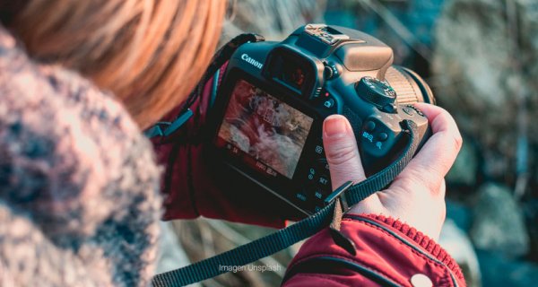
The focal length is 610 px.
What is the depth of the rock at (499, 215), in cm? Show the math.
Endpoints: (500, 185), (500, 253)
Physical size ≈ 24.3 cm
Size in pixels = 253 - 185 = 68 px
Distance = focal length * physical size / size in pixels = 610 * 24.3 / 68 = 218.0 cm
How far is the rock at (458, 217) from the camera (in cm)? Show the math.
Endpoints: (446, 204), (471, 223)
Physical size ≈ 11.6 cm
Size in pixels = sqrt((471 - 446)^2 + (223 - 204)^2) = 31 px
Distance = focal length * physical size / size in pixels = 610 * 11.6 / 31 = 228.3 cm
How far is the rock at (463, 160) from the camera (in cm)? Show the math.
Endpoints: (469, 140), (449, 183)
Physical size ≈ 18.1 cm
Size in pixels = sqrt((469 - 449)^2 + (183 - 140)^2) = 47 px
Distance = focal length * physical size / size in pixels = 610 * 18.1 / 47 = 234.9 cm
